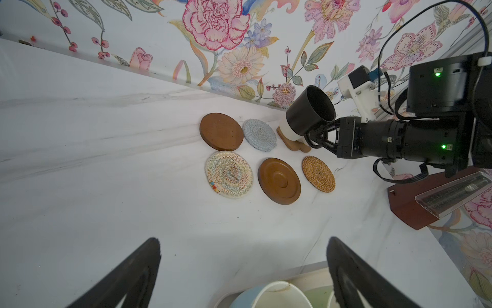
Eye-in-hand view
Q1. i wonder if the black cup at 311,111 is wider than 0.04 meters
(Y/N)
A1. Y

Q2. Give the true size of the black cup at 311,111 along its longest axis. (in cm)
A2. 10.4

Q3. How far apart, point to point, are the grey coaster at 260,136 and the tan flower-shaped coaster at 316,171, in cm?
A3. 17.9

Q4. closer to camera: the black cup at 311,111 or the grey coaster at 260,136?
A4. black cup

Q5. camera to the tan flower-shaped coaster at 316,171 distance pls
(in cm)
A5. 47.3

